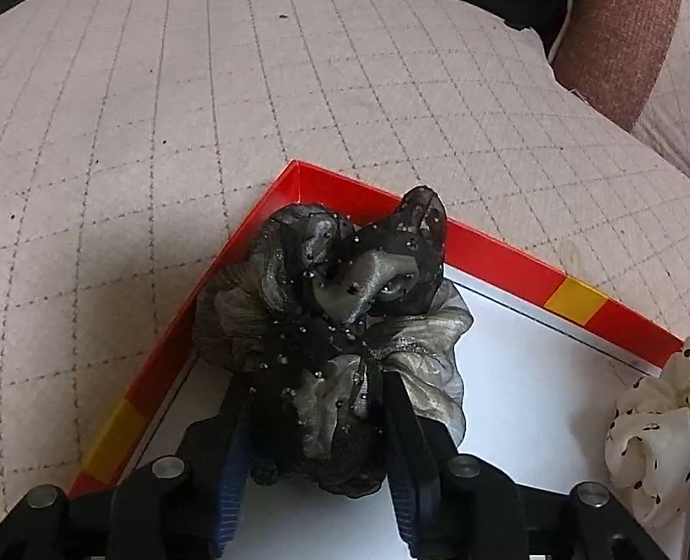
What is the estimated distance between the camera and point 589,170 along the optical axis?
0.279 m

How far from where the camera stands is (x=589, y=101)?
0.374 m

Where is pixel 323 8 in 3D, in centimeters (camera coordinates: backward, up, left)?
(-31.1, 22.8, 1.5)

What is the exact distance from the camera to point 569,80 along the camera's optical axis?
15.07 inches

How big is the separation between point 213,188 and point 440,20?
27.9 centimetres

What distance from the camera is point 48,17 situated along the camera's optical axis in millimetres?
276

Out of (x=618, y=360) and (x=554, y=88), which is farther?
(x=554, y=88)

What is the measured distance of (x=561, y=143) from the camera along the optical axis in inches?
11.39

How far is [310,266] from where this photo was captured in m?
0.121

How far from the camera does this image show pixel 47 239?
0.163m

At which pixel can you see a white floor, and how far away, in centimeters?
[506,366], 16.8 centimeters

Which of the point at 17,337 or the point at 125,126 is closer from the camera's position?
the point at 17,337

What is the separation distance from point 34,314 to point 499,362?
19.4 cm

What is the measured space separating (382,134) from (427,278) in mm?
142

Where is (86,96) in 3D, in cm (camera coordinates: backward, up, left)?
(-21.9, 11.6, 16.2)

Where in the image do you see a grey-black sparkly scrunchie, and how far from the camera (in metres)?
[330, 310], 0.114 metres

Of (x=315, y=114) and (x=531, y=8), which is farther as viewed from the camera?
(x=531, y=8)

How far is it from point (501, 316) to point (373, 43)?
23.0 centimetres

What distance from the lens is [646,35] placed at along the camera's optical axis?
0.303 metres
